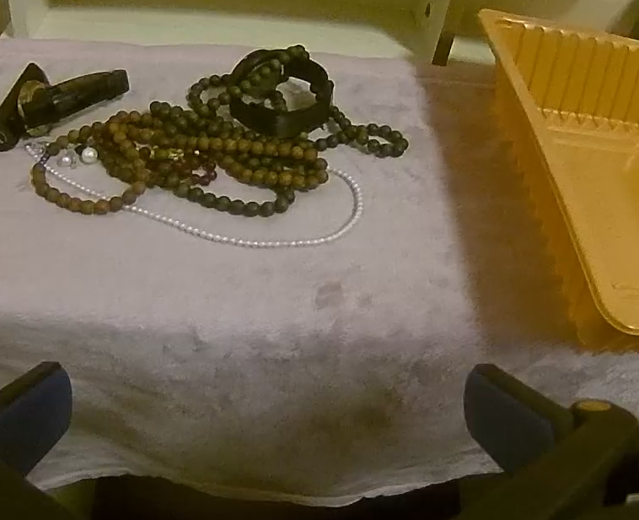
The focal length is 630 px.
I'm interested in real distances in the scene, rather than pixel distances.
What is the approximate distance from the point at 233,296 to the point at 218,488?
13.1 centimetres

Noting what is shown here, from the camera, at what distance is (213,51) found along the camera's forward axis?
1.408 feet

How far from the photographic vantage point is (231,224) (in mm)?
331

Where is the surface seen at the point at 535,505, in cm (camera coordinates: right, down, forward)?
(2.5, 2.8, 6.6)

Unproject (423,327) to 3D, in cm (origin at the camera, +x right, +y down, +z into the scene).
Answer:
(5.1, 3.4, 30.7)

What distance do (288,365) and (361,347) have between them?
1.41 inches

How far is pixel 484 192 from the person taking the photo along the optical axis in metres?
0.380

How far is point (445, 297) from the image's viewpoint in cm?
32.2

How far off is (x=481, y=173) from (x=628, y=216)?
111 millimetres

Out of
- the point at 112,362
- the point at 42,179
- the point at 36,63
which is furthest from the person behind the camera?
the point at 36,63

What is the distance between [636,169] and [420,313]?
243 millimetres

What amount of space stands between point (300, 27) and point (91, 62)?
0.174m

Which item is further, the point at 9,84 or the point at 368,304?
the point at 9,84

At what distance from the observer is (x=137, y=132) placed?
0.354m

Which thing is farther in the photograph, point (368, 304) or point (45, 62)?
point (45, 62)

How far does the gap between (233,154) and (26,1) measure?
22.1 cm

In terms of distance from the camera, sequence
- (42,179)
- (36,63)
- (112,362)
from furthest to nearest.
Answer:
1. (36,63)
2. (42,179)
3. (112,362)

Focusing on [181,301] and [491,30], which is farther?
[491,30]

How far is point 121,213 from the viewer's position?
0.323m

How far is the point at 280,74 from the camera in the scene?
396mm

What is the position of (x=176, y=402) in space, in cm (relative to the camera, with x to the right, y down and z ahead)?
(-7.2, 7.3, 31.0)

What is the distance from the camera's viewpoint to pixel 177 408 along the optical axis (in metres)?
0.313

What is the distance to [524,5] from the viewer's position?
20.39 inches
